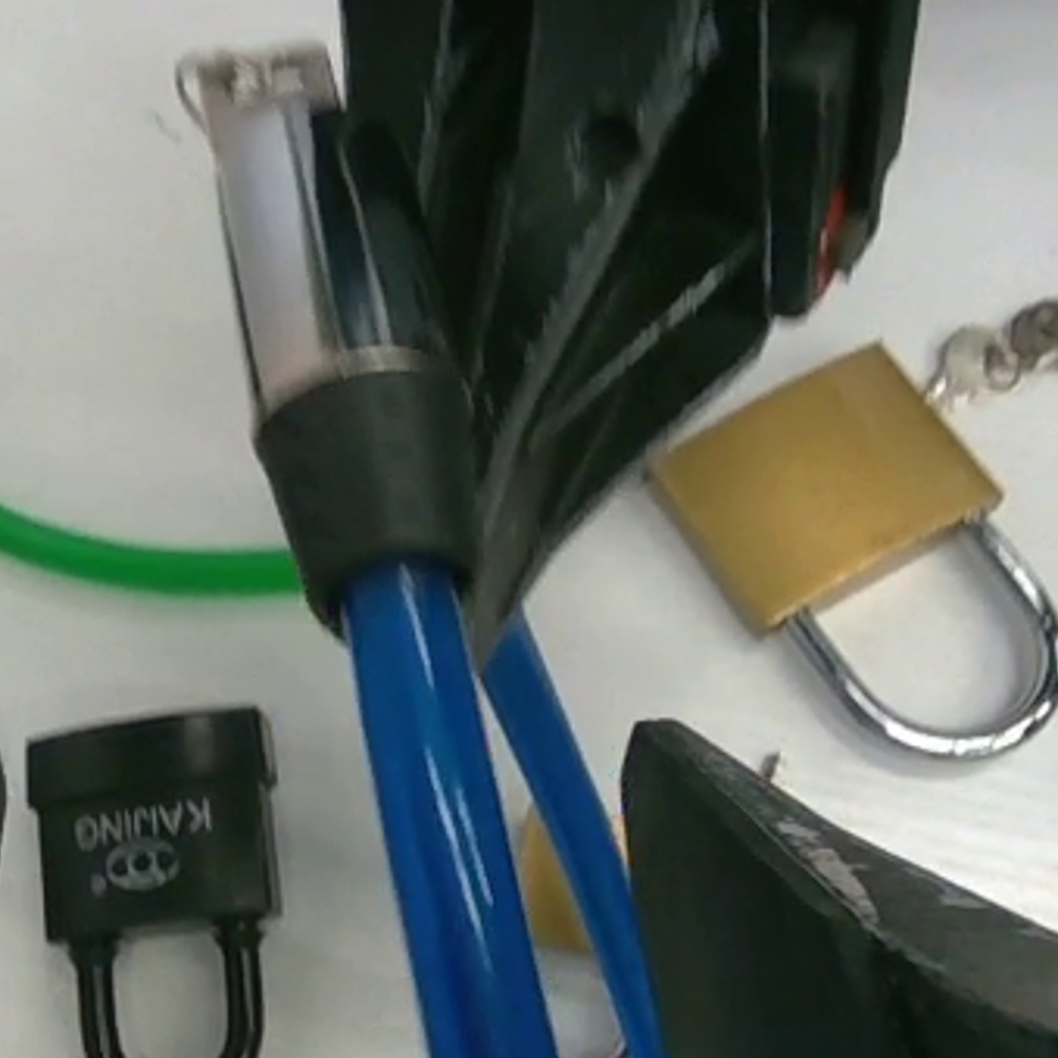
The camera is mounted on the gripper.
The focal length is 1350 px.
Measured across, the padlock at (828, 482) comes to 2.4 inches.
The overall length of the padlock at (828, 482) works out to 3.9 inches.
The estimated depth of the key at (1056, 341) from the camera is 13.3 inches.
